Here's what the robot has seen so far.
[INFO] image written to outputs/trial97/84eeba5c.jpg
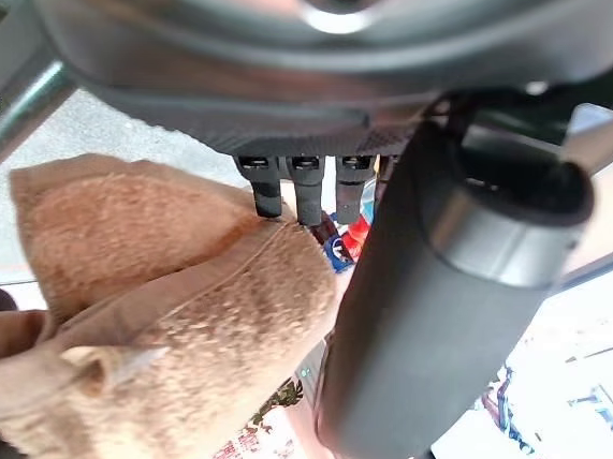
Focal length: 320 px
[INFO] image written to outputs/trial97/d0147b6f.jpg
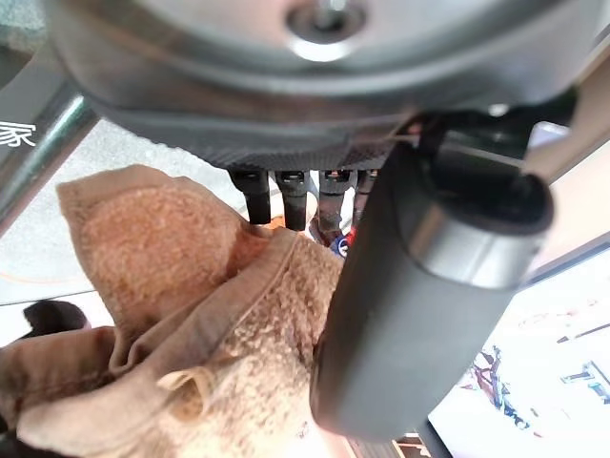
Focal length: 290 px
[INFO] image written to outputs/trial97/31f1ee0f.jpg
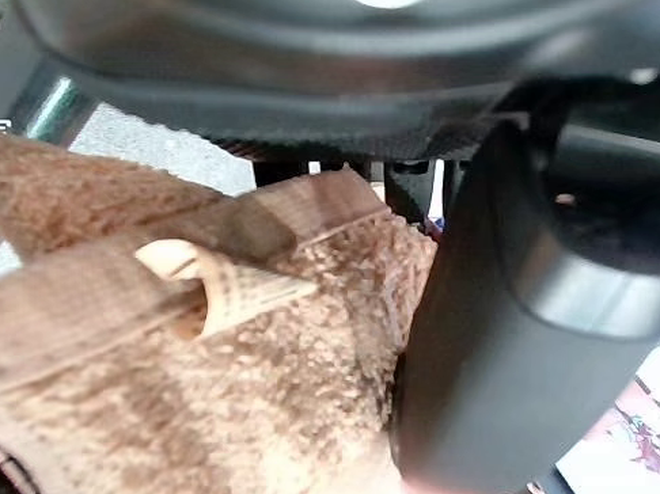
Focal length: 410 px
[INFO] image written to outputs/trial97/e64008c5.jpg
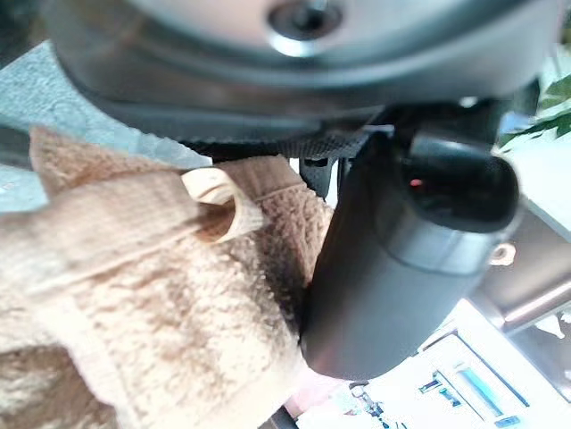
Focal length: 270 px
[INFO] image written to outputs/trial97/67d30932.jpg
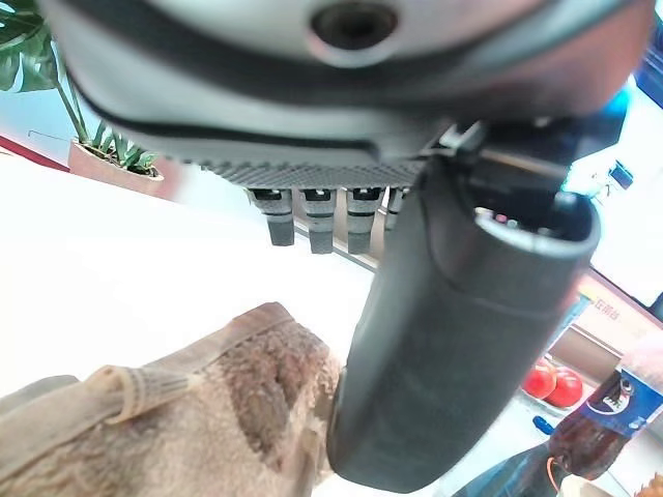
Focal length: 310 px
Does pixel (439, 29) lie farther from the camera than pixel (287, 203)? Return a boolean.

False

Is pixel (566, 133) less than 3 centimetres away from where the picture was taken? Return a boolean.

False

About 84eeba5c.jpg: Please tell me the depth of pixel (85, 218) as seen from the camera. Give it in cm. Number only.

12.9

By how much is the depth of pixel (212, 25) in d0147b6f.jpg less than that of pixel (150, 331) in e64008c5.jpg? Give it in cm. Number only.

3.6

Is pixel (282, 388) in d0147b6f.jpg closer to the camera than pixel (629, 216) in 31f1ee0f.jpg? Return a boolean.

False

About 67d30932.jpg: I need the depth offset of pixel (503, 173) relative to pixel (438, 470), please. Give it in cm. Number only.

-2.9

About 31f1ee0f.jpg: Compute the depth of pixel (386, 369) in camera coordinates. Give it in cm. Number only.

8.5

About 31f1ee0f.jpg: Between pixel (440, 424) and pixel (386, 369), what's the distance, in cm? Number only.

1.6

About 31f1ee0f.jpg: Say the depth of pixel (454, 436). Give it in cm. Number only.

7.2

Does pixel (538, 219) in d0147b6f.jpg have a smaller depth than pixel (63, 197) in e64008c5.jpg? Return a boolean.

True

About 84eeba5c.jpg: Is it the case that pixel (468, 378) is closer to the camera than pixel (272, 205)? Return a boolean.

True

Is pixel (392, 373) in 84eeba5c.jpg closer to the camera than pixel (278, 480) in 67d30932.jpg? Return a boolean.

True

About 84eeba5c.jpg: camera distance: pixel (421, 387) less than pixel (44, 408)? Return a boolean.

True

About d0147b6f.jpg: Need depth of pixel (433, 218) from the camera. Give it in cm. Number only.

5.1

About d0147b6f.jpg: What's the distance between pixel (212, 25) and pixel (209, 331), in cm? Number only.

7.8

